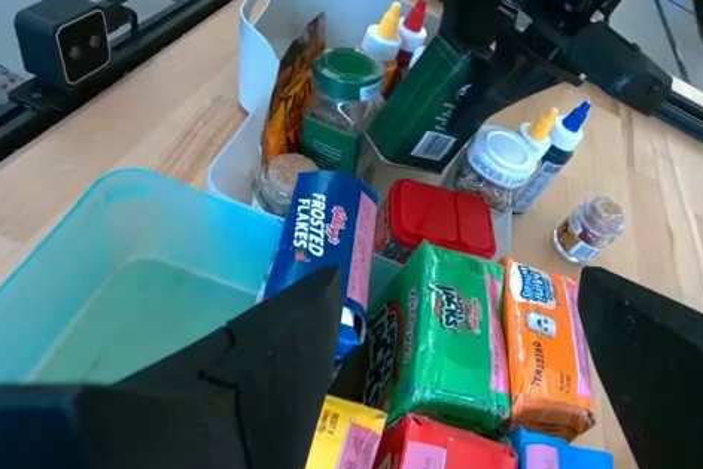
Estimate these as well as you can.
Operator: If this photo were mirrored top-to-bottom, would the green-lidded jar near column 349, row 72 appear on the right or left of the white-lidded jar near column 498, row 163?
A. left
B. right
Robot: A
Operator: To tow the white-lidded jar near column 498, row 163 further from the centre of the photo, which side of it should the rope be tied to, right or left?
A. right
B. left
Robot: A
